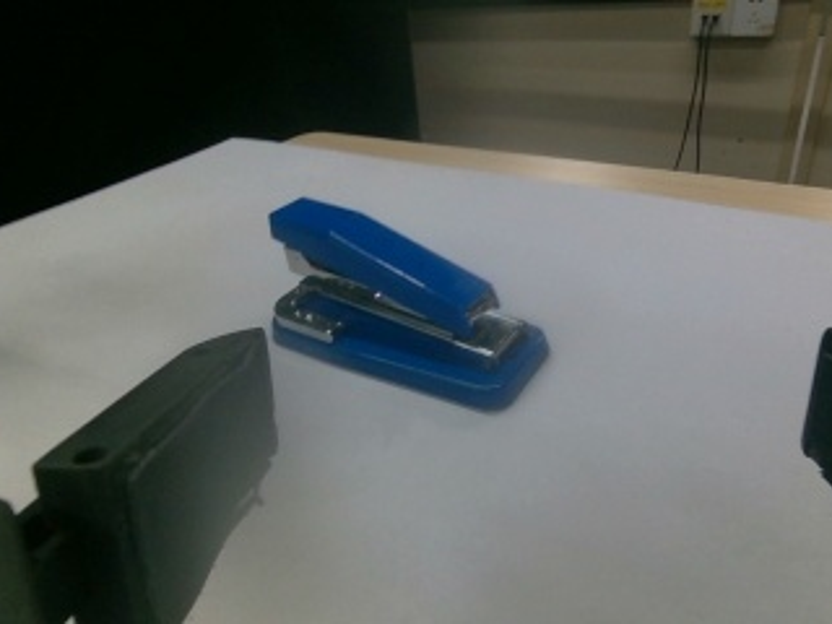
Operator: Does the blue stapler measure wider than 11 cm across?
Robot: No
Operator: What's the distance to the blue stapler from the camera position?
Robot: 25 cm
